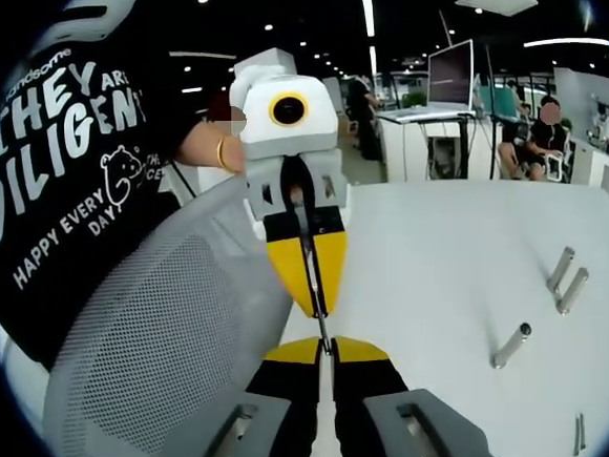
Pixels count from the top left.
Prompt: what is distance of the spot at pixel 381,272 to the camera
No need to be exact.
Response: It's about 28 centimetres away.

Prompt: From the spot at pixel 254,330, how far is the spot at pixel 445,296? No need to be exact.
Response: Close to 24 centimetres.

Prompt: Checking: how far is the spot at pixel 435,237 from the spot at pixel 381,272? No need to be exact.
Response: Somewhere around 12 centimetres.

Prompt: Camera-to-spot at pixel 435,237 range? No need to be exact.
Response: The depth is 31 centimetres.

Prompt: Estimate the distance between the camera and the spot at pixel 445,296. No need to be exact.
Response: The camera is 22 centimetres from the spot at pixel 445,296.

